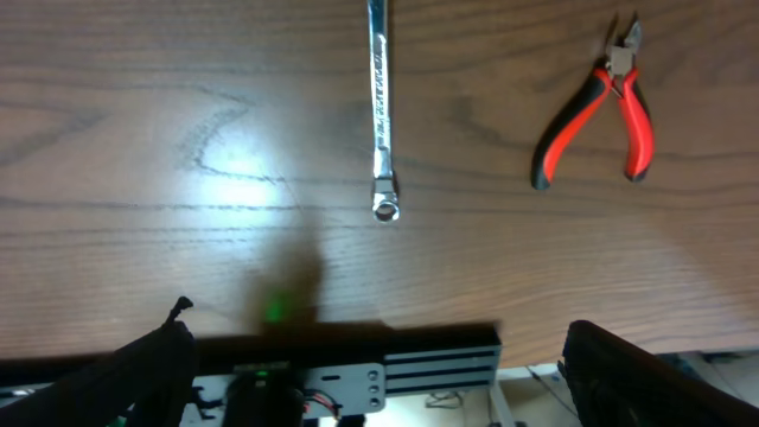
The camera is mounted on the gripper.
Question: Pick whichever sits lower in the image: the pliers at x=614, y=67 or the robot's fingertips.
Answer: The robot's fingertips

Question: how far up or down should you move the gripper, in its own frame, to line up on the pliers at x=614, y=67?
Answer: Up 5.5 centimetres

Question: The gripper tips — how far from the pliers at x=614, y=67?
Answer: 22.5 centimetres

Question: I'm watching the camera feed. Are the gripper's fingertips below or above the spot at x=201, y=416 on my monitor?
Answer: Above

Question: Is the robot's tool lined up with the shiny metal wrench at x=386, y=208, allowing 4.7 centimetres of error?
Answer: Yes

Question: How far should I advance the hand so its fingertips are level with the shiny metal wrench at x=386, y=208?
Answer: 16.8 centimetres

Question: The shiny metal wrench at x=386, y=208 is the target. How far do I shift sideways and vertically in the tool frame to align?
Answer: Right 0.6 centimetres and down 3.6 centimetres

